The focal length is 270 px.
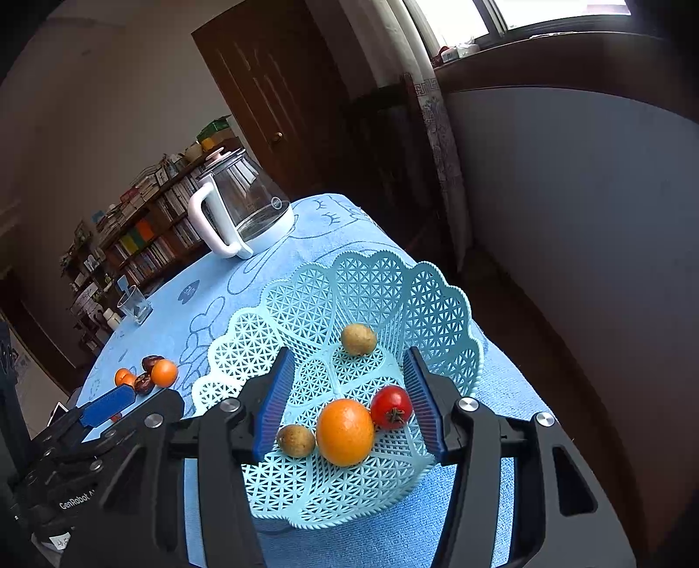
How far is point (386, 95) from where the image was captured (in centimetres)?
87.9

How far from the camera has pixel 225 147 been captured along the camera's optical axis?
4.745ft

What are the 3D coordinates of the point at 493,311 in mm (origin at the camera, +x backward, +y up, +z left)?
(-948, -101, -582)

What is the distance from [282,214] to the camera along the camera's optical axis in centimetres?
47.5

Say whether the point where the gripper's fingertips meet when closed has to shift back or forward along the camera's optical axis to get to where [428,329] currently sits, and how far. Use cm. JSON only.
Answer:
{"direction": "forward", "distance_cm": 5.7}

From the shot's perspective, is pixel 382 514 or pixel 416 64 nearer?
pixel 382 514

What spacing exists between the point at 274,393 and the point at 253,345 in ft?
0.530

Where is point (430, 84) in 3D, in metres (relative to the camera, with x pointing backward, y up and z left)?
(-0.730, 0.723, -0.302)

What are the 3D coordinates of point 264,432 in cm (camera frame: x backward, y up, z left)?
(-7.1, -4.5, 2.5)

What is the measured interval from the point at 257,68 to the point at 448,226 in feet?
5.321

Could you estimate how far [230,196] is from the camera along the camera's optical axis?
42.5cm

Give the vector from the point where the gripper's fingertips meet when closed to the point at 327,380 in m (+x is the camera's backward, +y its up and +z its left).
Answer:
(-0.081, -0.040, 0.017)

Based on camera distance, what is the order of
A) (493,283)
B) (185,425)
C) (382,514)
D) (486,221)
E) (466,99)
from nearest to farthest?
(185,425) < (382,514) < (466,99) < (486,221) < (493,283)

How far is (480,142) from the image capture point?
0.716 m

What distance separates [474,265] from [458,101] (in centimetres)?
72.2

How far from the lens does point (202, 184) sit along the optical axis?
397 mm

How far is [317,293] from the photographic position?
0.834 feet

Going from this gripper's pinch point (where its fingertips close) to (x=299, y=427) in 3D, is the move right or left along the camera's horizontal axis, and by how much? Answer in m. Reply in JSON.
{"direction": "left", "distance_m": 0.034}

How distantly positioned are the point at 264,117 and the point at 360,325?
1.874 m

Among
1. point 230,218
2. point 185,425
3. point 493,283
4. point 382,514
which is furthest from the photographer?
point 493,283

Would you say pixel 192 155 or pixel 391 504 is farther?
pixel 192 155

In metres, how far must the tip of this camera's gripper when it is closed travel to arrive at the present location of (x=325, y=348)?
0.116

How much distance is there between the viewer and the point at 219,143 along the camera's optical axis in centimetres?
142.1

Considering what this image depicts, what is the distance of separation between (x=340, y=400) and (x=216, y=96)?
2073 millimetres

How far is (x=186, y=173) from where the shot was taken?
1.525 meters

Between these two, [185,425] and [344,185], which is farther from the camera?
[344,185]

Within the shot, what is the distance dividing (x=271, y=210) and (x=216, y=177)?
0.394 feet
